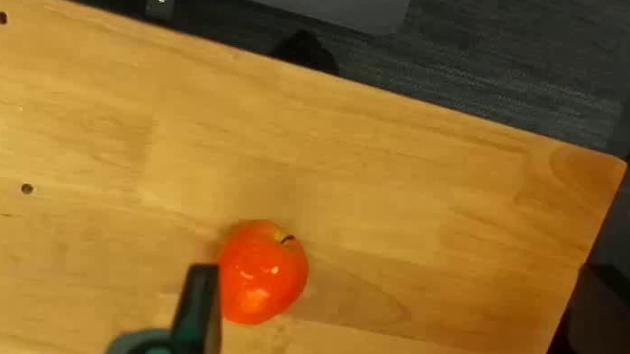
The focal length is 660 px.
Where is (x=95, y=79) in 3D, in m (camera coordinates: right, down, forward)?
(-0.171, -0.076, 0.512)

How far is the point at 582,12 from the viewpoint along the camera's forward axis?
4.740ft

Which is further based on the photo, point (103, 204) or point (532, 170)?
point (532, 170)

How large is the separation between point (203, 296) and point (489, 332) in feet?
1.845

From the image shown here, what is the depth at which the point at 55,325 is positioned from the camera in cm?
55.3

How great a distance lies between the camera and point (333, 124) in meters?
0.561

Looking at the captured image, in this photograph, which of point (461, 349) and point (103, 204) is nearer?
point (103, 204)

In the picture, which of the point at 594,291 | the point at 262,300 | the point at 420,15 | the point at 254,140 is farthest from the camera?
the point at 420,15

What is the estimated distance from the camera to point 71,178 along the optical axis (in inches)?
20.72

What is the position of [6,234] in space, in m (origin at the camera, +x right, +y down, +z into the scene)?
(-0.251, 0.047, 0.526)

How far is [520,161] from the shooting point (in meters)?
0.606

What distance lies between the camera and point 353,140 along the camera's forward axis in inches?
22.38

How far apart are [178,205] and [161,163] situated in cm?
3.8

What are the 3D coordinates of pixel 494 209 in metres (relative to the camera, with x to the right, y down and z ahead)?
(0.164, 0.031, 0.613)

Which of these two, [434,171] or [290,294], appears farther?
[434,171]

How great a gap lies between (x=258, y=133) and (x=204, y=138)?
1.76 inches

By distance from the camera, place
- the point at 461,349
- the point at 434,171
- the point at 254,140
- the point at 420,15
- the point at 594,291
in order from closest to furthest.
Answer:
the point at 594,291 < the point at 254,140 < the point at 434,171 < the point at 461,349 < the point at 420,15

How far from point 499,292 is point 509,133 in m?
0.155

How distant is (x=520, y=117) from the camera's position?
1475mm

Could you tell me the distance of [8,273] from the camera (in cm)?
53.4

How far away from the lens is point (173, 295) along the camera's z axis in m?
0.569

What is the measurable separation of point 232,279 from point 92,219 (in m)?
0.130

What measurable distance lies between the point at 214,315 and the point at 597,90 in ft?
4.994
